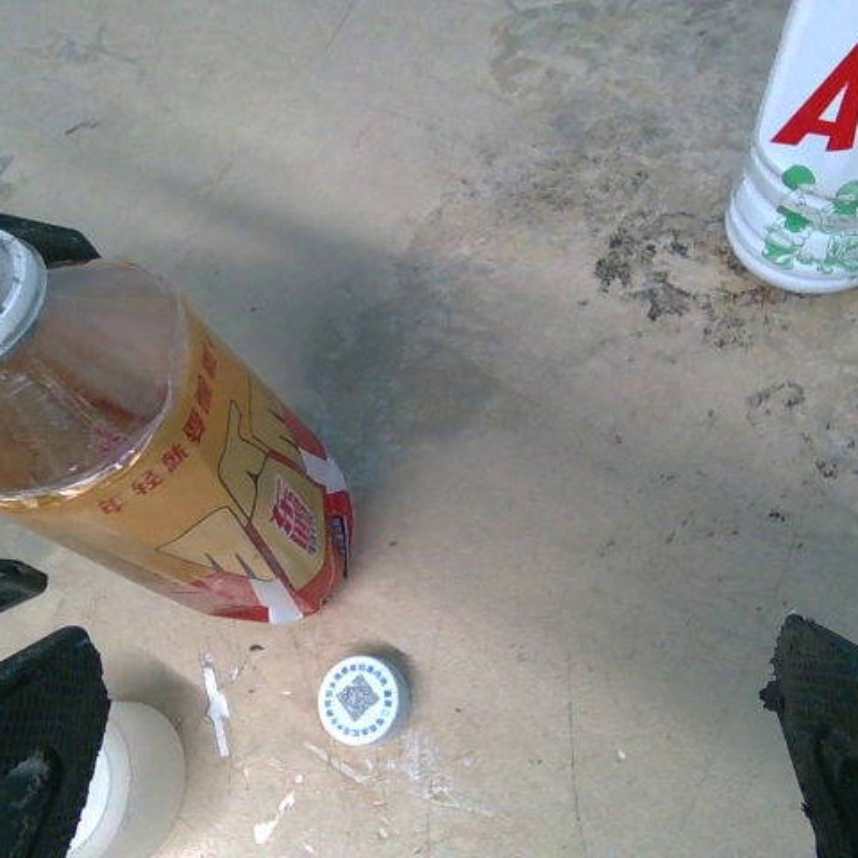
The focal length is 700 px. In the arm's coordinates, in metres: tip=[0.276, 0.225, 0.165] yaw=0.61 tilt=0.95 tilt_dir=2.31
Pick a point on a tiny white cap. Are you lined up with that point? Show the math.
Tiny white cap: pixel (363, 698)
Spot straight below the gripper: (525, 722)
Gap right in the picture ~ -0.053 m
Gap up in the picture ~ 0.008 m
Picture right, in the arm's axes = (cos(yaw), sin(yaw)) = (cos(0.61), sin(0.61)) = (0.820, 0.573)
Picture up, in the arm's axes = (-sin(yaw), cos(yaw)) = (-0.573, 0.820)
Move = gap right * picture right + gap up * picture up = -0.053 * (0.820, 0.573) + 0.008 * (-0.573, 0.820) = (-0.048, -0.024) m
New position = tip + move = (0.276, 0.225) + (-0.048, -0.024) = (0.228, 0.201) m
Length of the move = sqrt((-0.048)**2 + (-0.024)**2) = 0.054 m
Lined up (within 0.02 m)? 0.054 >= 0.02, so no
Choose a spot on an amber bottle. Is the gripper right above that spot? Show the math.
Amber bottle: pixel (140, 465)
Spot straight below the gripper: (525, 722)
Gap right in the picture ~ -0.070 m
Gap up in the picture ~ 0.046 m
Picture right, in the arm's axes = (cos(yaw), sin(yaw)) = (cos(0.61), sin(0.61)) = (0.820, 0.573)
Picture up, in the arm's axes = (-sin(yaw), cos(yaw)) = (-0.573, 0.820)
Move = gap right * picture right + gap up * picture up = -0.070 * (0.820, 0.573) + 0.046 * (-0.573, 0.820) = (-0.084, -0.002) m
New position = tip + move = (0.276, 0.225) + (-0.084, -0.002) = (0.192, 0.223) m
Length of the move = sqrt((-0.084)**2 + (-0.002)**2) = 0.084 m
Lined up (within 0.02 m)? 0.084 >= 0.02, so no
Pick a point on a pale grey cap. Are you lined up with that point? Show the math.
Pale grey cap: pixel (140, 773)
Spot straight below the gripper: (525, 722)
Gap right in the picture ~ -0.129 m
Gap up in the picture ~ -0.016 m
Picture right, in the arm's axes = (cos(yaw), sin(yaw)) = (cos(0.61), sin(0.61)) = (0.820, 0.573)
Picture up, in the arm's axes = (-sin(yaw), cos(yaw)) = (-0.573, 0.820)
Move = gap right * picture right + gap up * picture up = -0.129 * (0.820, 0.573) + (-0.016) * (-0.573, 0.820) = (-0.097, -0.087) m
New position = tip + move = (0.276, 0.225) + (-0.097, -0.087) = (0.179, 0.138) m
Length of the move = sqrt((-0.097)**2 + (-0.087)**2) = 0.130 m
Lined up (within 0.02 m)? 0.130 >= 0.02, so no
